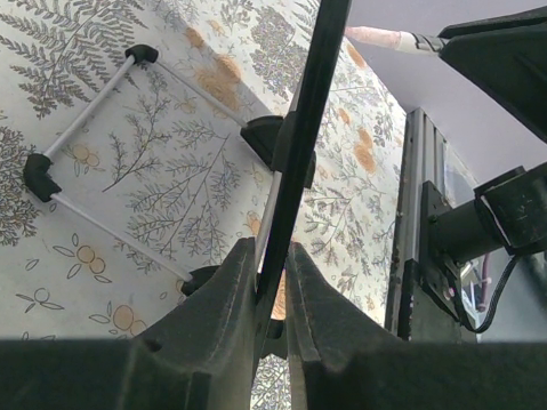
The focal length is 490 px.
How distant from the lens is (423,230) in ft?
1.807

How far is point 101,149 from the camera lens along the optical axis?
0.283 meters

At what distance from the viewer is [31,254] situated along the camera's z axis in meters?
0.226

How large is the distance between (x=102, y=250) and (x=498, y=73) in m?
0.224

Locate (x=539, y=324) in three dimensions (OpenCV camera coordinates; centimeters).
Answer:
(41.3, 18.6, 75.8)

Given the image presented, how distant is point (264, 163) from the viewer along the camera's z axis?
40.0 centimetres

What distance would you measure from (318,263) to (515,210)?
0.240 m

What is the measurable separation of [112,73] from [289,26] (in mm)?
307

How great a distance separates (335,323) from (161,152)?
0.836 feet

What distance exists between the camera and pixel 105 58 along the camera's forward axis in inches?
12.60

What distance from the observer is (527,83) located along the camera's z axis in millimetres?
249

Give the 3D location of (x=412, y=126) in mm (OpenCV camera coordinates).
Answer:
(214, -122, 749)

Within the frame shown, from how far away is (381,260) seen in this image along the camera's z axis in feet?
1.556

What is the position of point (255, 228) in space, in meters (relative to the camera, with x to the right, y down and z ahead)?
(-0.013, 0.017, 0.352)

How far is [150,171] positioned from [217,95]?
0.389 ft

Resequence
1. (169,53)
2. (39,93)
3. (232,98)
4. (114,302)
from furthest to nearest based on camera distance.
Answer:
1. (232,98)
2. (169,53)
3. (39,93)
4. (114,302)

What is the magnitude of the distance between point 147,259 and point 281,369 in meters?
0.109

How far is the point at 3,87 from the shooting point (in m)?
0.254

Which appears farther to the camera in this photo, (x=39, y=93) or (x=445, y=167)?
(x=445, y=167)

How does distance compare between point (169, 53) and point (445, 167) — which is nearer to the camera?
point (169, 53)

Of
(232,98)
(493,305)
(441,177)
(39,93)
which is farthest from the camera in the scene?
(441,177)

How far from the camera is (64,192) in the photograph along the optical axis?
0.829 ft

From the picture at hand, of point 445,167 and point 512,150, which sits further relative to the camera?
point 512,150
